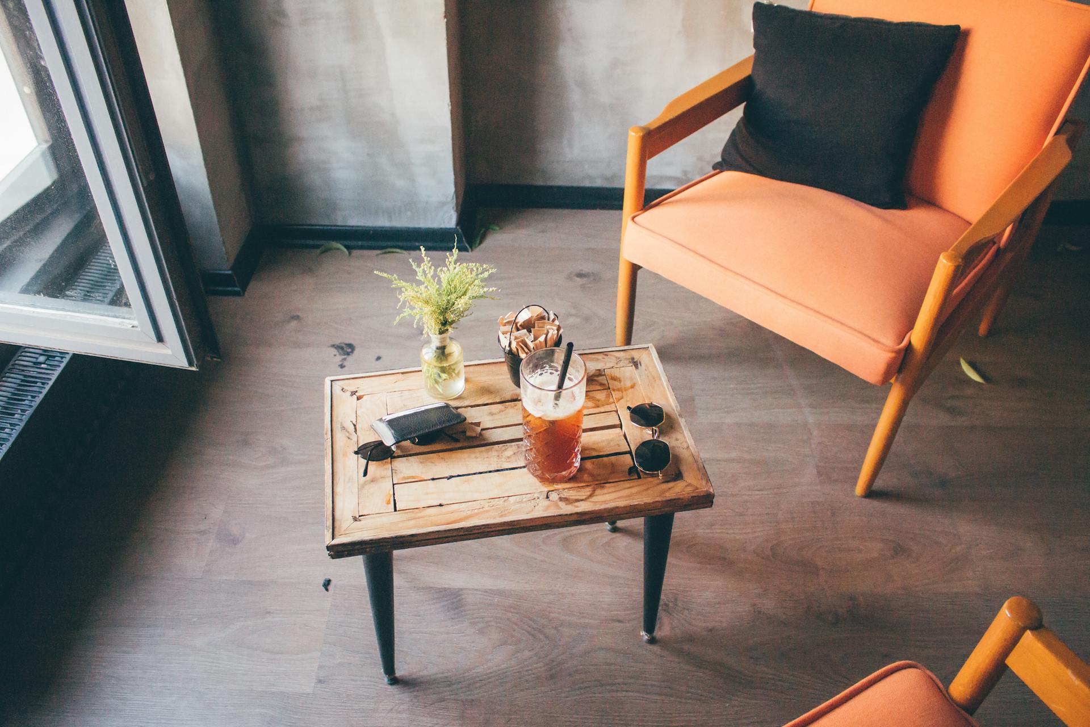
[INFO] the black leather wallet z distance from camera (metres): 1.3
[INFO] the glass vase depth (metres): 1.3
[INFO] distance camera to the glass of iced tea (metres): 1.2
